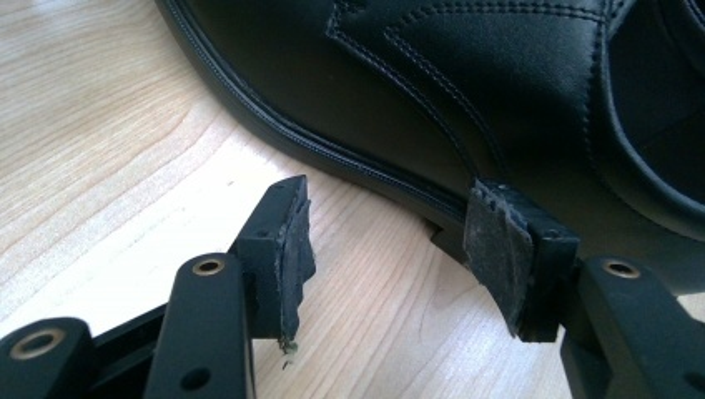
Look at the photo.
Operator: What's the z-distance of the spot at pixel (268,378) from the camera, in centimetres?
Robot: Around 12.1 centimetres
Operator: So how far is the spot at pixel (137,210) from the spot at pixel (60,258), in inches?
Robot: Around 1.1 inches
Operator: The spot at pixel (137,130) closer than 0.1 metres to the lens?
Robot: No
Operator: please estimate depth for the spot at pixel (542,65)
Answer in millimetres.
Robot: Around 88 millimetres
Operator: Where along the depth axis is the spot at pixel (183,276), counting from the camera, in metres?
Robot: Around 0.067 metres
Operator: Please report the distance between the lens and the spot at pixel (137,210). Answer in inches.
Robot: Around 5.1 inches
